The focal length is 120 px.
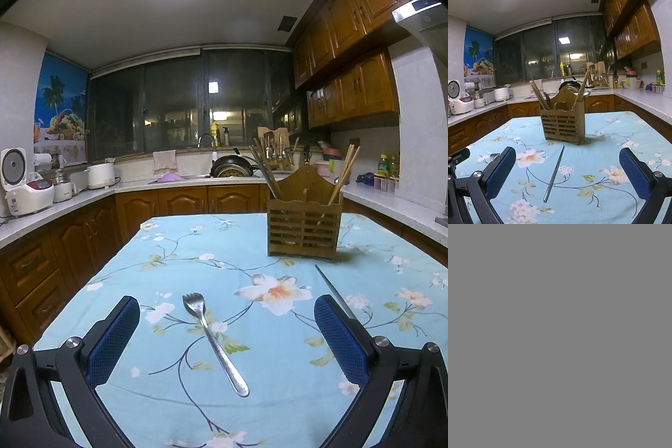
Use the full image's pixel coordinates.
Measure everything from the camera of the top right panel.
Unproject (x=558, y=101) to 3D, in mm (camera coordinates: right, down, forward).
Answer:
(-5, -39, 469)

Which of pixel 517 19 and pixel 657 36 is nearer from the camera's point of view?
pixel 657 36

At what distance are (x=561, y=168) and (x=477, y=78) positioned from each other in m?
2.226

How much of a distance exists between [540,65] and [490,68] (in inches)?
41.43

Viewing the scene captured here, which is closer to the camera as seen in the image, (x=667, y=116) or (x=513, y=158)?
(x=513, y=158)

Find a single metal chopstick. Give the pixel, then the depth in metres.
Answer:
[554, 174], 0.265 metres

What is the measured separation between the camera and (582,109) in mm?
402

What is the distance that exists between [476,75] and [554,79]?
1.411m

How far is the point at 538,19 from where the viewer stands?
188.1cm

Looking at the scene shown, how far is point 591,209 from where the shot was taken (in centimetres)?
15.7

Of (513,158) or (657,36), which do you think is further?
(657,36)

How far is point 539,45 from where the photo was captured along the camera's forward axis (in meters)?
2.069

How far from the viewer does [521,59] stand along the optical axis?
2.187 meters

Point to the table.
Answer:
(645,160)

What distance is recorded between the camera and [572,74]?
1.966 m

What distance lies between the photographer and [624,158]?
91 millimetres

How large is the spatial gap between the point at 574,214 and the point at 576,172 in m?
0.115

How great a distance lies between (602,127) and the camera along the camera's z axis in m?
0.496

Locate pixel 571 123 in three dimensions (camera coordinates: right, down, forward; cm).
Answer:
(3.6, 3.6, 39.1)
